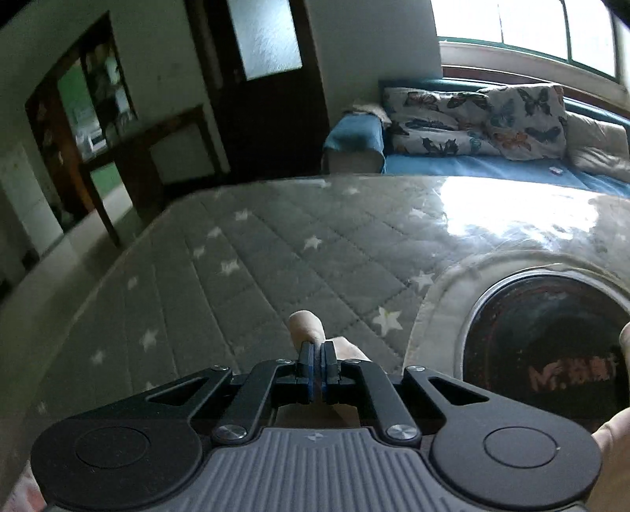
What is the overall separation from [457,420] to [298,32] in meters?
2.084

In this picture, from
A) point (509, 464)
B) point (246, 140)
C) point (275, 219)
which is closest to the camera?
point (509, 464)

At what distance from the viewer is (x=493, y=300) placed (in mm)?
231

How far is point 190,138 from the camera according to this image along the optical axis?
201.0 centimetres

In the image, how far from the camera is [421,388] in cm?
8.6

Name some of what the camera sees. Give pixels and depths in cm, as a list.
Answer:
- grey star-quilted tabletop (220, 268): 33.5 cm
- round dark well (547, 347): 18.3 cm

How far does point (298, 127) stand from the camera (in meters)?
1.987

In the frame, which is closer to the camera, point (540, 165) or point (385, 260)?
point (385, 260)

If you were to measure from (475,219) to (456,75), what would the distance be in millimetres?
1883

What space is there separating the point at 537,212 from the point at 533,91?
1.509 m

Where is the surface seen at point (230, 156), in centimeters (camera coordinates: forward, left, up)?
(213.6, 68.6, 95.7)

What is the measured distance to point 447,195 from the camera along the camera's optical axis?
37.4cm

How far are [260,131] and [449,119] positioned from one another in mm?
1433

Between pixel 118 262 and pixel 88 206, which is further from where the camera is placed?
pixel 88 206

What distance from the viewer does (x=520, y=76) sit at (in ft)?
4.304

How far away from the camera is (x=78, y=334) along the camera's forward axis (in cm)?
29.2

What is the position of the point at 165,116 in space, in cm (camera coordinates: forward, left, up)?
(192.4, 125.2, 131.9)

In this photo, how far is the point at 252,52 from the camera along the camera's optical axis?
179.9 cm
